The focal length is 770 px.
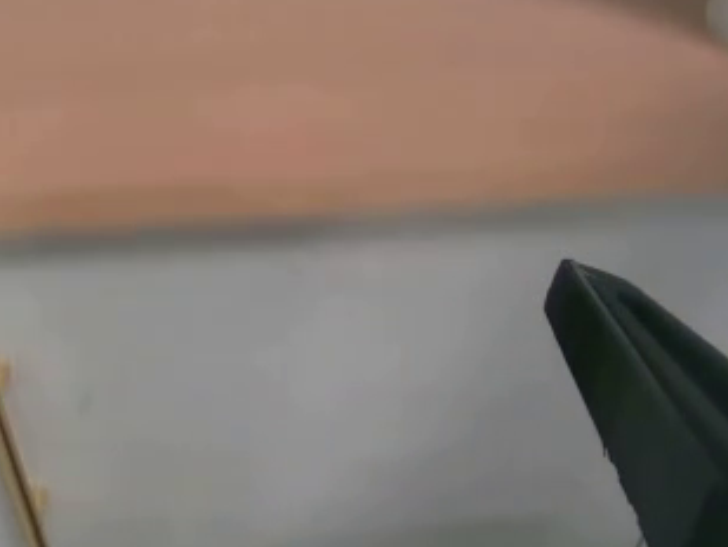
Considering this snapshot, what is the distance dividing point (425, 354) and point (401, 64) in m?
0.132

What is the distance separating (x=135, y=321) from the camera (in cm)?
31.5

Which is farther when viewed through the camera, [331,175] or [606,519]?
[606,519]

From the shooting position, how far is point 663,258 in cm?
36.6

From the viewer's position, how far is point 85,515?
1.310 feet

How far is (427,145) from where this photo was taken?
11.87 inches

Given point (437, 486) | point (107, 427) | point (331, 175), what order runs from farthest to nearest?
1. point (437, 486)
2. point (107, 427)
3. point (331, 175)

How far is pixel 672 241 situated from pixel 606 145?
2.74 inches

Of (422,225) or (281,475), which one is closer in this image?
(422,225)

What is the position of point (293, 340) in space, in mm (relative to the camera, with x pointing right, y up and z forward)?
(-33, -30, 346)

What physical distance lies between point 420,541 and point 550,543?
92 millimetres

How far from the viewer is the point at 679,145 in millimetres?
321

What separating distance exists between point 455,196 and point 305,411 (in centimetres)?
14.1

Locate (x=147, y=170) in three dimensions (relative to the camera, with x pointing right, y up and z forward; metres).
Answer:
(-0.078, 0.037, 0.268)

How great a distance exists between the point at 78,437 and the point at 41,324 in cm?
7.9

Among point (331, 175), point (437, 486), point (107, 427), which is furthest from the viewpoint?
point (437, 486)

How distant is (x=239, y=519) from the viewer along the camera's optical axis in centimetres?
43.4

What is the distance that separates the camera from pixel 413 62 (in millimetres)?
352

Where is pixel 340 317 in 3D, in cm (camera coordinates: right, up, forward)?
(-1.2, -1.9, 34.2)

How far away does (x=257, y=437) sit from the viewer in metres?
0.386

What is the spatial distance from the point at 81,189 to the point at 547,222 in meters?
0.187

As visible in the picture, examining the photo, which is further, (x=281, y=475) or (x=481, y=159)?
(x=281, y=475)

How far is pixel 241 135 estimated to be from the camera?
0.951 ft
